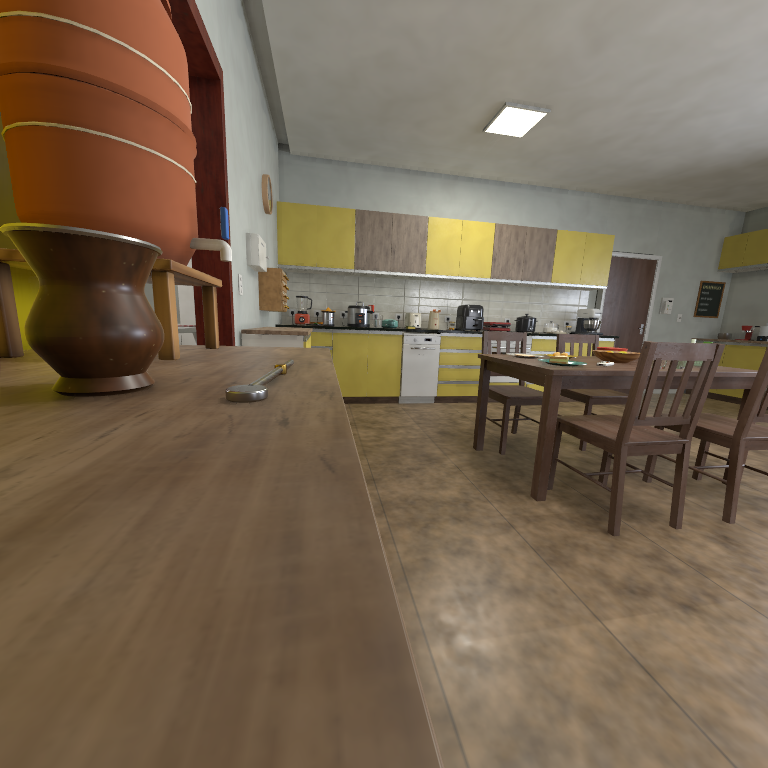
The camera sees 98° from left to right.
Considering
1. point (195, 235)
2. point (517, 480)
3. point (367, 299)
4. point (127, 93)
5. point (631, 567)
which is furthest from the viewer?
point (367, 299)

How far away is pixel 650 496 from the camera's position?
1962mm

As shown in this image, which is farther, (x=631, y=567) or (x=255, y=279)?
(x=255, y=279)

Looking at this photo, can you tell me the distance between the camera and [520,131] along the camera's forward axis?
3.123 meters

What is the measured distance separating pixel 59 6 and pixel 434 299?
4178mm

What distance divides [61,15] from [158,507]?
63.2cm

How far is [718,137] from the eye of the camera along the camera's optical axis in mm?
3148

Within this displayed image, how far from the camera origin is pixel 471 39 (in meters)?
2.173

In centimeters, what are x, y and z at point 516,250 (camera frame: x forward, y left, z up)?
(412.4, -165.5, 166.7)

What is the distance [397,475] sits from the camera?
2113 mm

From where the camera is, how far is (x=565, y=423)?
6.074 ft

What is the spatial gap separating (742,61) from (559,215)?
87.38 inches

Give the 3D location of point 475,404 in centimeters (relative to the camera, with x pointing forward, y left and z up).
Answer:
(411.5, -114.0, -25.5)

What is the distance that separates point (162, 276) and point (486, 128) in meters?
3.693

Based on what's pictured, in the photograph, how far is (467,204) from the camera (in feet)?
13.891

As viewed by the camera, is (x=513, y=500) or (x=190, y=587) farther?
(x=513, y=500)

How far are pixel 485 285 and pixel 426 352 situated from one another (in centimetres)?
143.1

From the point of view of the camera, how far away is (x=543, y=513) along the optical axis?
173.9 centimetres

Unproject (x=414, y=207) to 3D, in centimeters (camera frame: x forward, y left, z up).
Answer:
(412.3, -38.1, 220.3)

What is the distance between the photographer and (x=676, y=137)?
10.410ft

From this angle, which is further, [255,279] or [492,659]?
[255,279]

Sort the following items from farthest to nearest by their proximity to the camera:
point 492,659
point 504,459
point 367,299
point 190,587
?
point 367,299 > point 504,459 > point 492,659 > point 190,587

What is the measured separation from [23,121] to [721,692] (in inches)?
73.18
